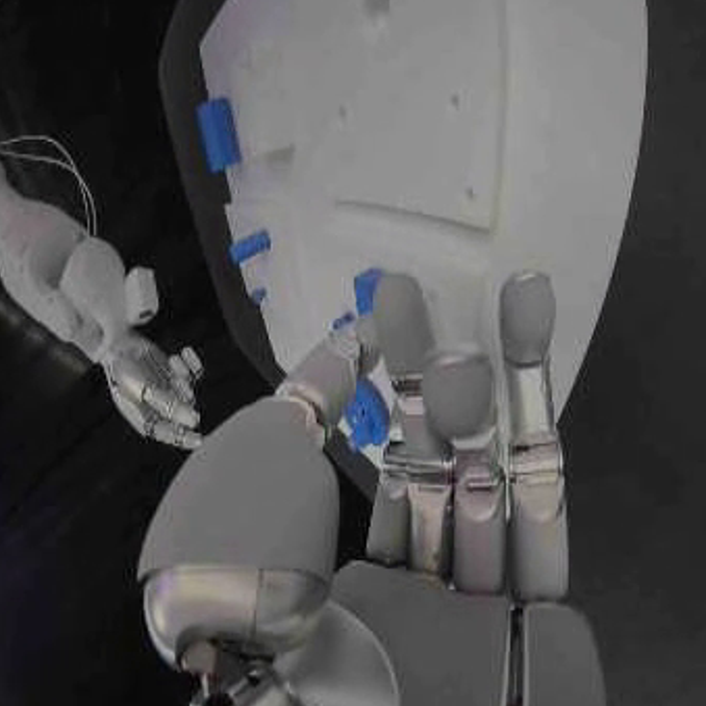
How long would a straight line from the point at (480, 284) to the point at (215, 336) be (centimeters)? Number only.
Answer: 136.2
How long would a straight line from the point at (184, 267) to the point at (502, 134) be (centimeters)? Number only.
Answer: 123.3
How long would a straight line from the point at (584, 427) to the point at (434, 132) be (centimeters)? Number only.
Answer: 12.9
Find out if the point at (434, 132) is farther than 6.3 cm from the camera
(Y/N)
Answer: Y
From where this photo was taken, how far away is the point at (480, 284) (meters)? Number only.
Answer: 0.120
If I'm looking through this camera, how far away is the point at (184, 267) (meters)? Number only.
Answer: 1.043
